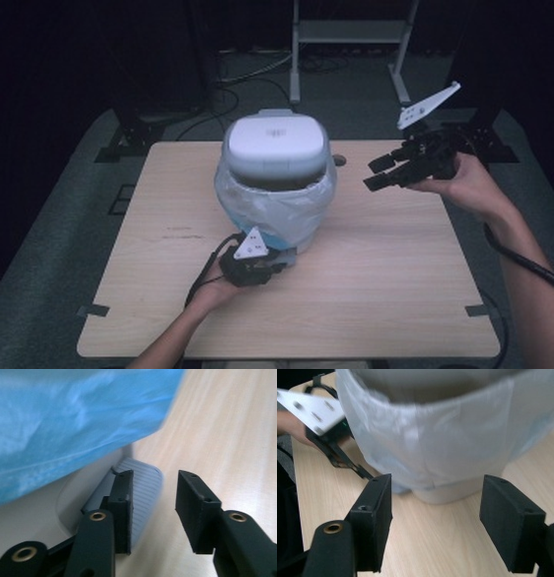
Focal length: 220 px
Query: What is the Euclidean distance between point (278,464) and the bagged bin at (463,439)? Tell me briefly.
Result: Roughly 0.625 meters in a straight line.
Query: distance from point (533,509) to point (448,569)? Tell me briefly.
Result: Around 0.282 meters.
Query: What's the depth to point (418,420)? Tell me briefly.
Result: 0.152 meters from the camera.
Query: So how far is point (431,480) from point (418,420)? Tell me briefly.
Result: They're about 0.087 meters apart.
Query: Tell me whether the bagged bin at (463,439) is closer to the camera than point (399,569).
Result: yes
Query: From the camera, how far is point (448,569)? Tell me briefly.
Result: 0.319 meters from the camera.
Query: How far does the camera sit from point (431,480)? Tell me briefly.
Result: That's 0.226 meters.
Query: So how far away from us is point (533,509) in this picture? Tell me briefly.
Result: Maybe 0.071 meters.
